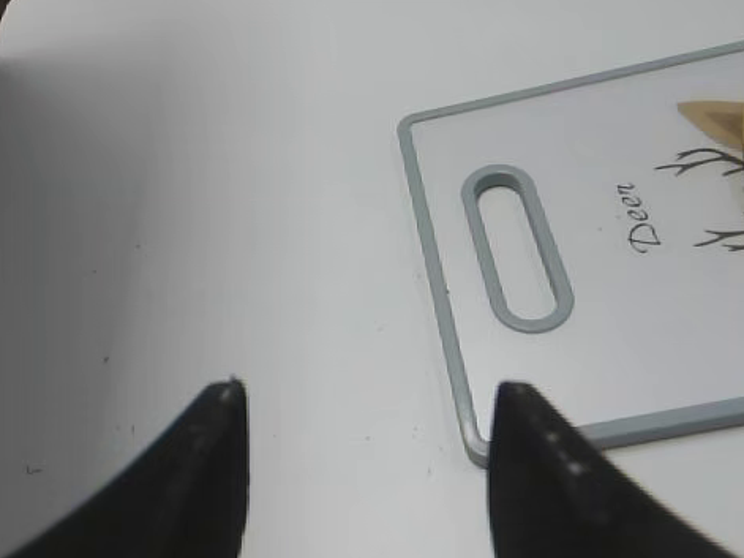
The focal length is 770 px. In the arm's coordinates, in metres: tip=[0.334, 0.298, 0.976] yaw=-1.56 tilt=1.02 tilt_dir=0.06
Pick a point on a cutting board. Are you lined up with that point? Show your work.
Cutting board: pixel (602, 354)
Where the gripper would land if it went straight down: below the image
Error right in the image ~ 0.093 m
Error up in the image ~ 0.128 m
Image right, in the arm's axes = (cos(yaw), sin(yaw)) = (cos(-1.56), sin(-1.56)) = (0.011, -1.000)
Image up, in the arm's axes = (-sin(yaw), cos(yaw)) = (1.000, 0.011)
Move = error right * image right + error up * image up = 0.093 * (0.011, -1.000) + 0.128 * (1.000, 0.011) = (0.129, -0.092) m
New position = tip + move = (0.334, 0.298) + (0.129, -0.092) = (0.463, 0.206) m
Distance to move = sqrt(0.129**2 + (-0.092)**2) = 0.158 m
Lined up (within 0.02 m)? 0.158 >= 0.02, so no
